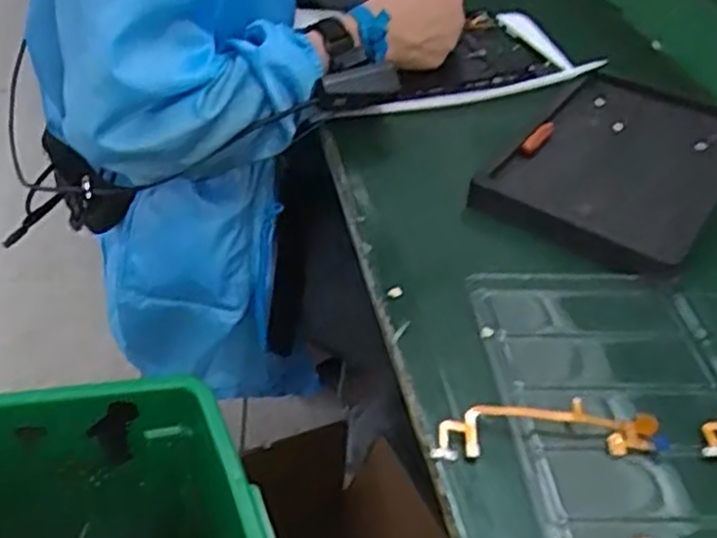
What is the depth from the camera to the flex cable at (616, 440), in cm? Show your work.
Edges: (437, 430), (659, 426)
Actual size parallel to the image plane ≈ 12.3 cm
Size in the image = √((659 - 437)² + (430 - 426)²) = 222 px
Focal length ≈ 760 px
Depth = focal length · actual size / size in the image = 760 · 12.3 / 222 = 42.1 cm
